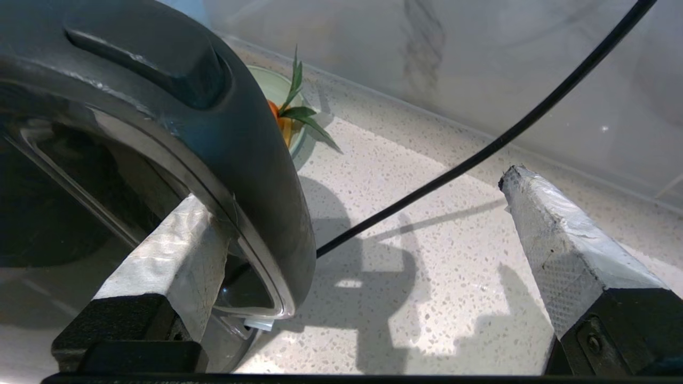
Input: Could you work out the distance between the plant at (x=298, y=112) and the point at (x=622, y=293)?
Output: about 0.35 m
Input: Checking: how far is the point at (x=114, y=364) from my camera right now?
Output: about 0.06 m
Input: Tell which is farther away: the plant at (x=298, y=112) or the point at (x=334, y=316).
Output: the plant at (x=298, y=112)
Input: distance camera the point at (x=398, y=245)
Output: about 0.33 m
Input: Tell me the distance between the camera and the point at (x=505, y=99).
Output: about 0.29 m
Input: Is the distance from the camera to the point at (x=622, y=293) smaller than the distance from the camera to the point at (x=390, y=119)?
Output: yes
Input: From the camera, how far is the point at (x=422, y=39)?
Output: about 0.29 m
